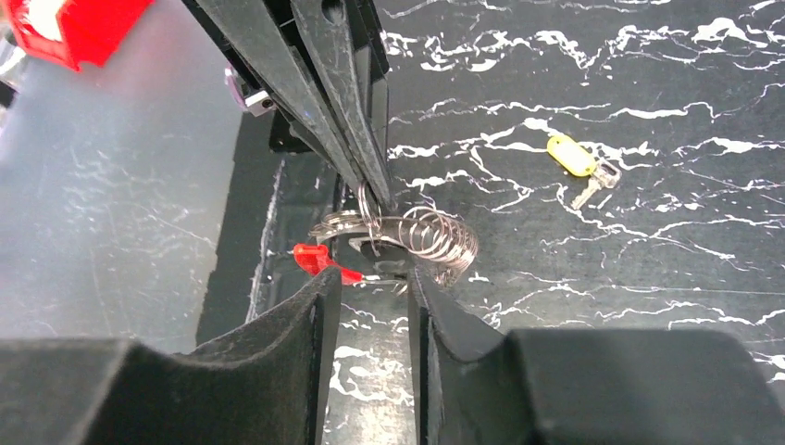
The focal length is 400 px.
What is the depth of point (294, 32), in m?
0.153
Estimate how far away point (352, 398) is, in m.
0.330
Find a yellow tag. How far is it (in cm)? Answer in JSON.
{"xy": [570, 155], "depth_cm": 35.6}
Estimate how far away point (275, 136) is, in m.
0.439
